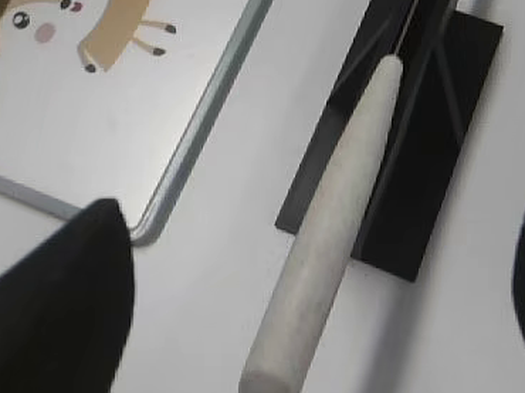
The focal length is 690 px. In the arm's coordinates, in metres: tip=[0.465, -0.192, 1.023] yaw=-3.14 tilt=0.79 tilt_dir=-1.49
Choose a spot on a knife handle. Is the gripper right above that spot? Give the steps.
Knife handle: pixel (331, 217)
Spot straight below the gripper: (353, 326)
Error right in the picture ≈ -0.003 m
Error up in the picture ≈ 0.026 m
Picture right, in the arm's axes = (cos(yaw), sin(yaw)) = (cos(-3.14), sin(-3.14)) = (-1.000, -0.002)
Picture up, in the arm's axes = (-sin(yaw), cos(yaw)) = (0.002, -1.000)
Move = error right · picture right + error up · picture up = -0.003 · (-1.000, -0.002) + 0.026 · (0.002, -1.000) = (0.003, -0.026) m
New position = tip + move = (0.465, -0.192) + (0.003, -0.026) = (0.468, -0.218) m
Distance to move = √(0.003² + (-0.026)²) = 0.026 m
Lined up (within 0.02 m)? 0.026 ≥ 0.02, so no
